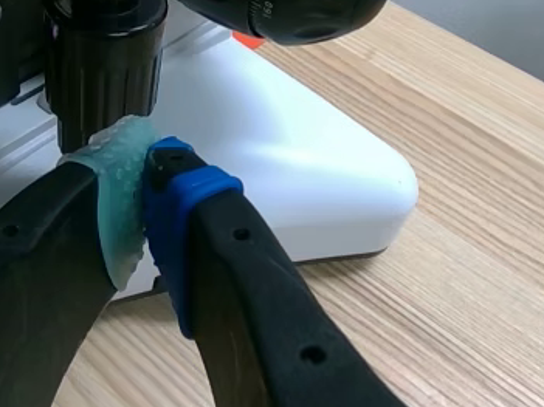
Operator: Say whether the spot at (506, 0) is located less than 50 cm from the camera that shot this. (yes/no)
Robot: No
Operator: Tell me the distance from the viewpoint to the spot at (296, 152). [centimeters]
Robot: 22.7 cm or so.
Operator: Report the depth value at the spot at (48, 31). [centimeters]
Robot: That's 12.3 cm.
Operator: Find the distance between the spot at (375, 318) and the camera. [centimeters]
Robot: That's 25.1 cm.
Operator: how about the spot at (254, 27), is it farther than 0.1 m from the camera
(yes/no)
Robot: Yes
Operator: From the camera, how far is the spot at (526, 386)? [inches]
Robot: Roughly 9.8 in from the viewpoint.
